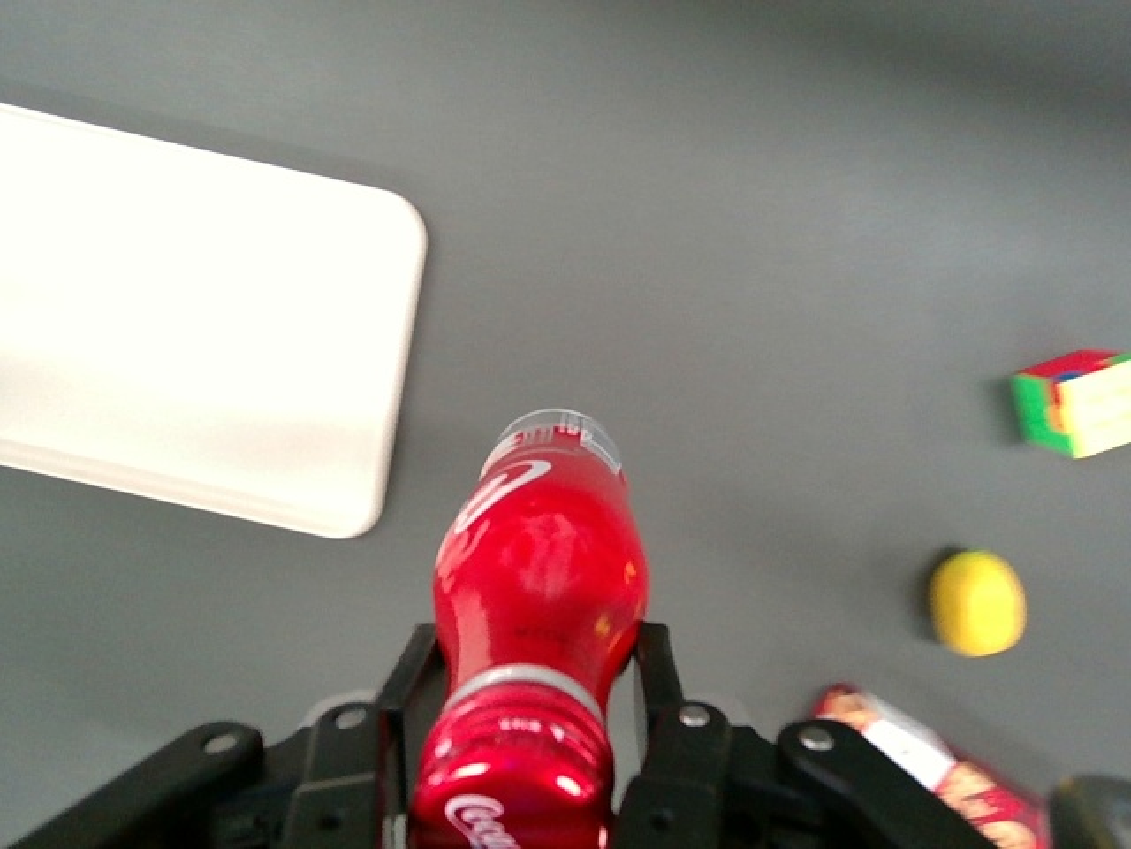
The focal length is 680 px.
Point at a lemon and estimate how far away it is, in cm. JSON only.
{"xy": [978, 602], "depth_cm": 50.2}
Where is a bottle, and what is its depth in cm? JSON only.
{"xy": [541, 609], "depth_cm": 13.5}
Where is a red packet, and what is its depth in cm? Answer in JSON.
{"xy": [919, 754], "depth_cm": 53.8}
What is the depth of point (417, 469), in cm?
53.5
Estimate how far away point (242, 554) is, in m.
0.552
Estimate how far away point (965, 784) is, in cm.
54.2
